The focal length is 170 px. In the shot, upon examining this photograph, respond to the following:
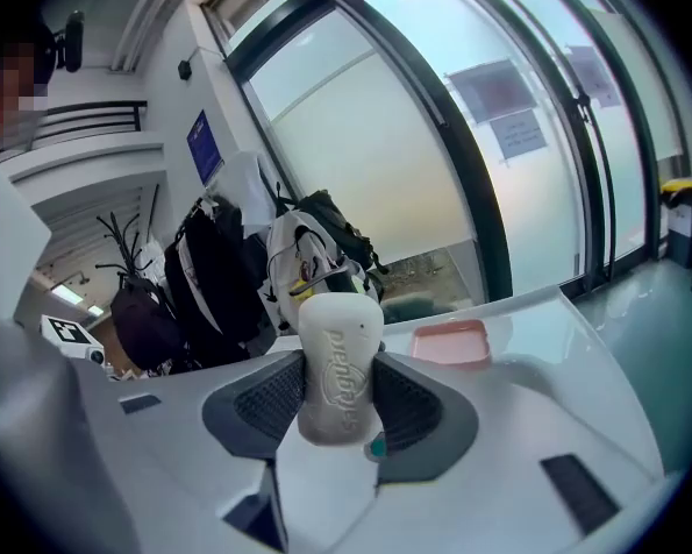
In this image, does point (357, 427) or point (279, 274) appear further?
point (279, 274)

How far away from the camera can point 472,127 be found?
1.961 feet

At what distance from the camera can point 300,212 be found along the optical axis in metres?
0.643

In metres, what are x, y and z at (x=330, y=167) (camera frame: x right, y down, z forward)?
(-0.091, -0.666, 0.954)

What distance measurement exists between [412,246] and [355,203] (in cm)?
43.1

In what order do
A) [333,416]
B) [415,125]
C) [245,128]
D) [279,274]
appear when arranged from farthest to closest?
[245,128], [415,125], [279,274], [333,416]

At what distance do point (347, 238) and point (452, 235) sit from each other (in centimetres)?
66.9

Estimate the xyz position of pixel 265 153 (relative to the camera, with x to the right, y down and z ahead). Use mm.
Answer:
(-519, -798, 928)

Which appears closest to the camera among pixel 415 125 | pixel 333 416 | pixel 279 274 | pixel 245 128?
pixel 333 416

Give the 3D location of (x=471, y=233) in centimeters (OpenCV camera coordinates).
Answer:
(70.5, -23.9, 84.9)

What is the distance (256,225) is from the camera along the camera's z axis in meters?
0.653

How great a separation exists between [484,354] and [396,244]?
2.984ft

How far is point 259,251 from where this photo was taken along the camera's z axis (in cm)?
80.1

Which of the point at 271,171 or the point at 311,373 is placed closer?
the point at 311,373

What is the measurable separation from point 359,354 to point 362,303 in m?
0.031

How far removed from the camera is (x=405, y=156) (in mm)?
805

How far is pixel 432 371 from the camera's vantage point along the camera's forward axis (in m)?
0.079

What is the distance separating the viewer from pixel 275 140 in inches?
37.77

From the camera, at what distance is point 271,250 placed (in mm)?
630

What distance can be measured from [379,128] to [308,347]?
1110 millimetres

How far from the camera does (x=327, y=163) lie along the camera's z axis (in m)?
0.952

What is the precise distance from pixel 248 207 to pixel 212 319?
1.834 feet
